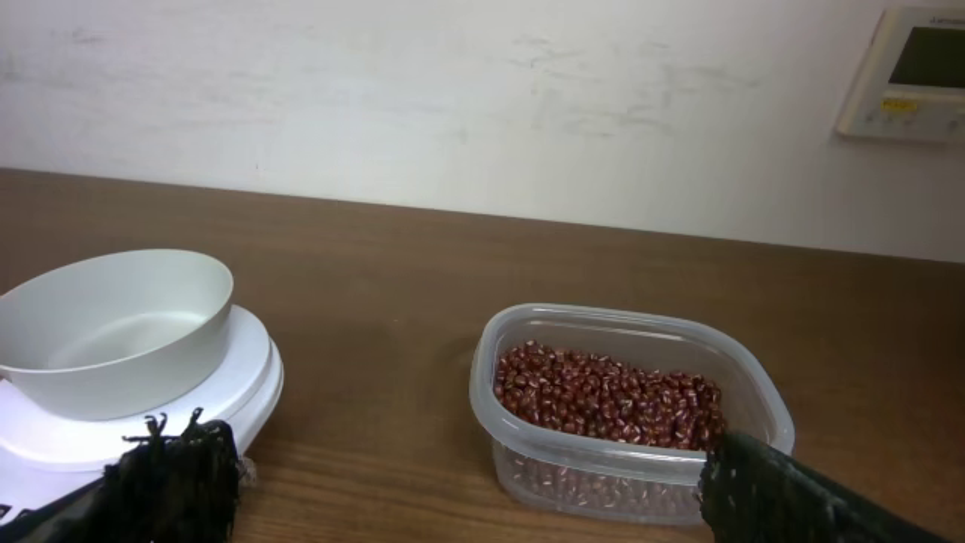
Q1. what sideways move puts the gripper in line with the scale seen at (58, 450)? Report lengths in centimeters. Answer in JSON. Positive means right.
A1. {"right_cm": -21.4}

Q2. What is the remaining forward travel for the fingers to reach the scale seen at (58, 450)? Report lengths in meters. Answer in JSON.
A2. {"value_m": 0.113}

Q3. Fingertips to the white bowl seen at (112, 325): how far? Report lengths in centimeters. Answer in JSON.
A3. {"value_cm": 32.3}

